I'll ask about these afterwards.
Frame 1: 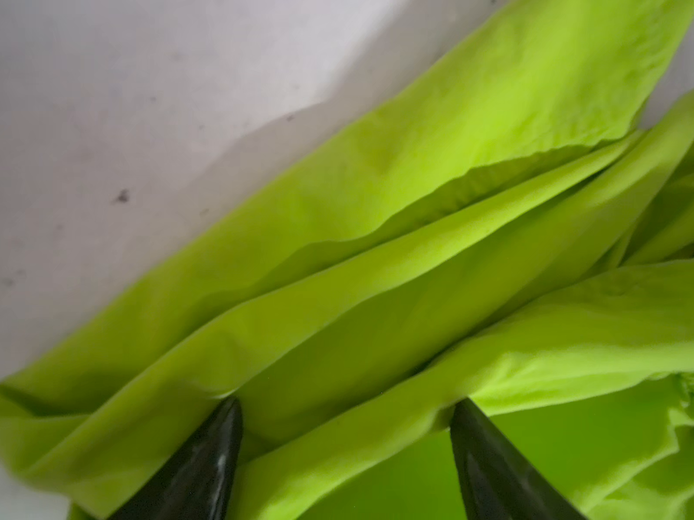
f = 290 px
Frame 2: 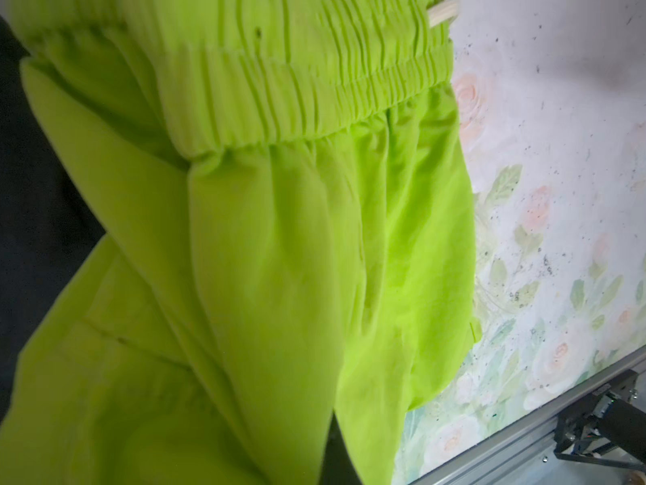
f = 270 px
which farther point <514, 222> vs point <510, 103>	point <514, 222>
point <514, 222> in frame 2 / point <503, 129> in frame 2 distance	92 mm
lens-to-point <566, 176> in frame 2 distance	314 mm
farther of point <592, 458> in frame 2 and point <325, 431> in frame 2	point <592, 458> in frame 2
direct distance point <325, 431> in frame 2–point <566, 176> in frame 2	371 mm
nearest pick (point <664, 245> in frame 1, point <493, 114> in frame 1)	point <493, 114> in frame 1
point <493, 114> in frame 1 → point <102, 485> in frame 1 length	145 mm
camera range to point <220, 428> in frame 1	78 mm
